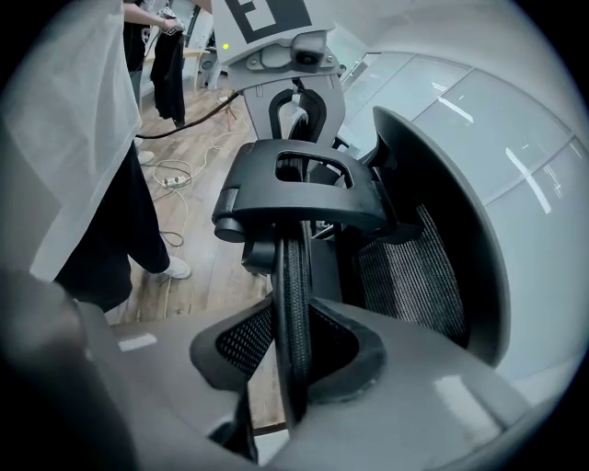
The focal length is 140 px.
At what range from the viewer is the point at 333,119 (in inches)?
5.06

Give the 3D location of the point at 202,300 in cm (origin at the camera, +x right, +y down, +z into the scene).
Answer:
(-54.0, 38.6, 68.0)

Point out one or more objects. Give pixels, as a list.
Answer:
- cable (176,170)

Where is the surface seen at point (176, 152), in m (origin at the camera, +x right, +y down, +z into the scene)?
(-1.055, -0.733, 0.909)

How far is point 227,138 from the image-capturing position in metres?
1.268

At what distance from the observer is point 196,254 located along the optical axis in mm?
764

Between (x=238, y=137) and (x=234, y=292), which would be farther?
(x=238, y=137)

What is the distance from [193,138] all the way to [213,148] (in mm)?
257

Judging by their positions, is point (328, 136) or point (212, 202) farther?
point (212, 202)

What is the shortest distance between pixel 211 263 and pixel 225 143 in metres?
1.249

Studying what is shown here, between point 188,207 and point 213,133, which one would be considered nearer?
point 188,207

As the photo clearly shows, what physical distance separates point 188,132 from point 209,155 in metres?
0.449

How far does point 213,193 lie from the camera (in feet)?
3.187

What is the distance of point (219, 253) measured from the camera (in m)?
0.841

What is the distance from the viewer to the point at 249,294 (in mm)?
832

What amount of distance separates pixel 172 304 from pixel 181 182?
2.784 ft

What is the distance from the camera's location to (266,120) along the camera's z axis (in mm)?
133

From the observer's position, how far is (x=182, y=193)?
843 mm
